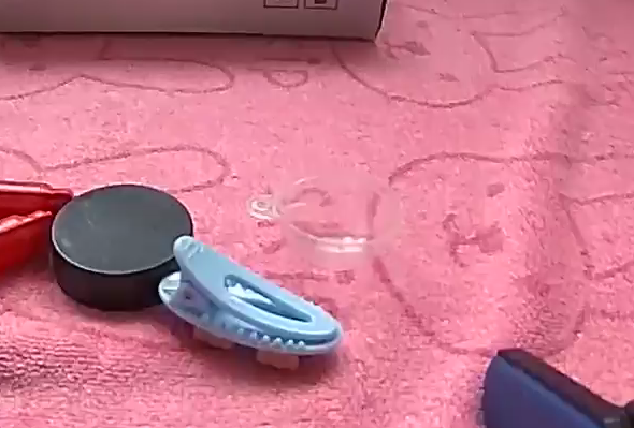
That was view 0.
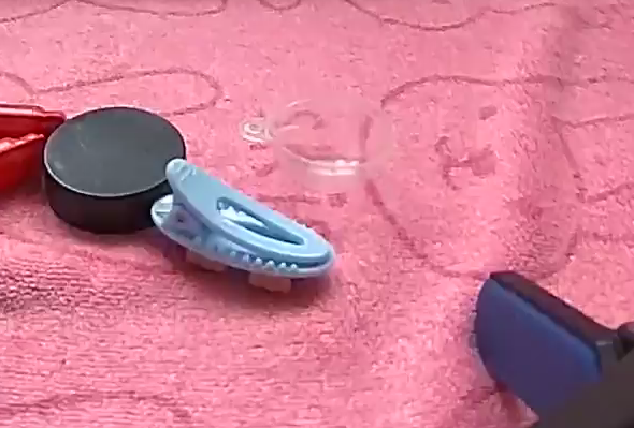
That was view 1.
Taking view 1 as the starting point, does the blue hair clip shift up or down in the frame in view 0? down
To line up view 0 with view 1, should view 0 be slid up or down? up
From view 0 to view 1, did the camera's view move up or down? down
